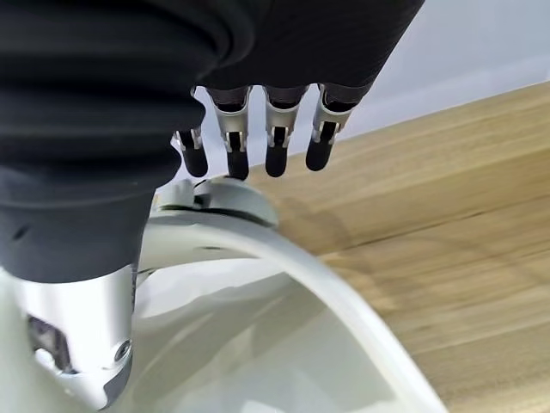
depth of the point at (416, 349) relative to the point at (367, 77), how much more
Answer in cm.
Roughly 3.6 cm.
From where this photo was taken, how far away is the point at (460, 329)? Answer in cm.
Roughly 12.9 cm.
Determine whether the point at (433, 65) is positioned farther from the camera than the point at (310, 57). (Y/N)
Y.
